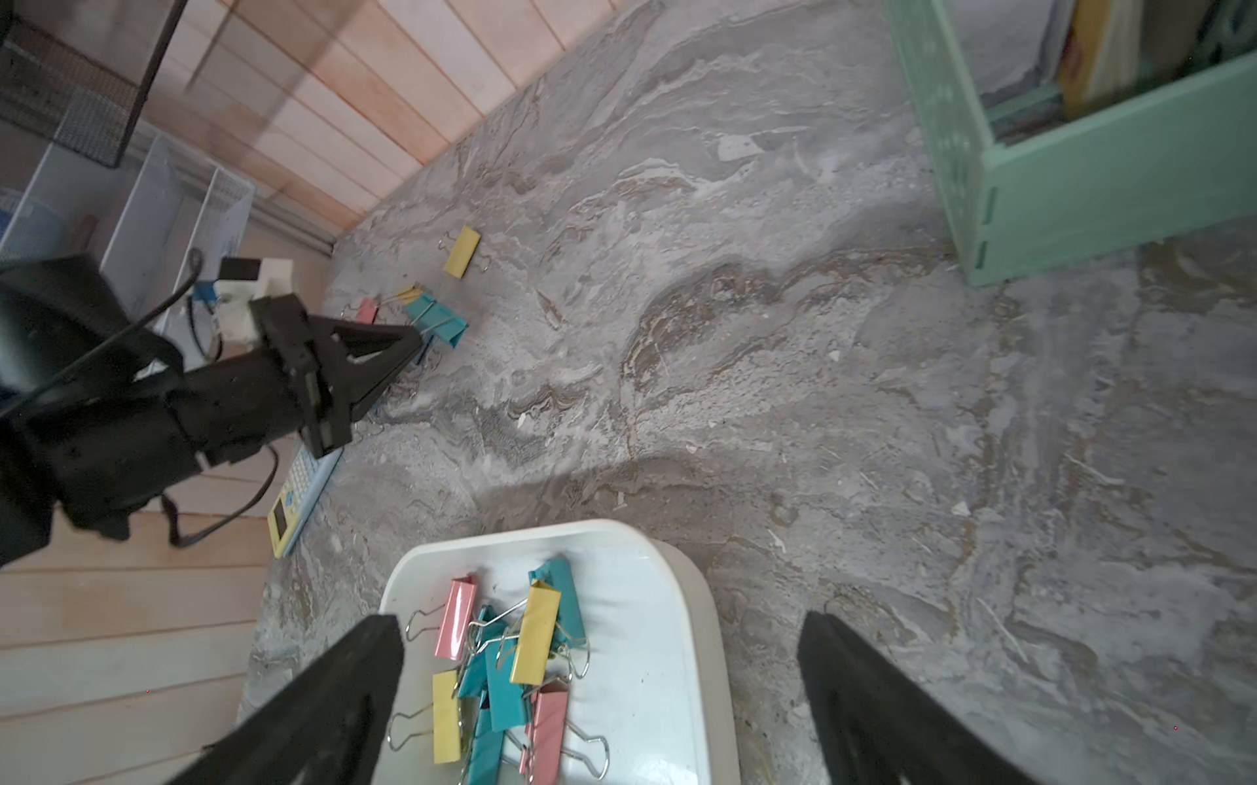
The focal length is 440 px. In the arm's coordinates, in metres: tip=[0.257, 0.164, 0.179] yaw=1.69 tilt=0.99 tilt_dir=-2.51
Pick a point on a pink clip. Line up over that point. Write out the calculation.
Pink clip: pixel (452, 639)
Spot straight below the gripper: (808, 593)
Gap right in the image ≈ -0.246 m
Gap up in the image ≈ -0.038 m
Image right, in the arm's axes = (cos(yaw), sin(yaw)) = (cos(1.69), sin(1.69)) = (-0.119, 0.993)
Image up, in the arm's axes = (-sin(yaw), cos(yaw)) = (-0.993, -0.119)
Move = gap right × image right + gap up × image up = -0.246 × (-0.119, 0.993) + (-0.038) × (-0.993, -0.119) = (0.067, -0.240) m
New position = tip + move = (0.257, 0.164) + (0.067, -0.240) = (0.324, -0.076) m
Distance to move = √(0.067² + (-0.240)²) = 0.249 m
Lined up to begin with (within 0.02 m)? 0.249 ≥ 0.02, so no
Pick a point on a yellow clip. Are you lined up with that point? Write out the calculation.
Yellow clip: pixel (543, 598)
Spot straight below the gripper: (808, 593)
Gap right in the image ≈ -0.151 m
Gap up in the image ≈ -0.007 m
Image right, in the arm's axes = (cos(yaw), sin(yaw)) = (cos(1.69), sin(1.69)) = (-0.119, 0.993)
Image up, in the arm's axes = (-sin(yaw), cos(yaw)) = (-0.993, -0.119)
Move = gap right × image right + gap up × image up = -0.151 × (-0.119, 0.993) + (-0.007) × (-0.993, -0.119) = (0.025, -0.149) m
New position = tip + move = (0.257, 0.164) + (0.025, -0.149) = (0.282, 0.015) m
Distance to move = √(0.025² + (-0.149)²) = 0.151 m
Lined up (within 0.02 m)? 0.151 ≥ 0.02, so no
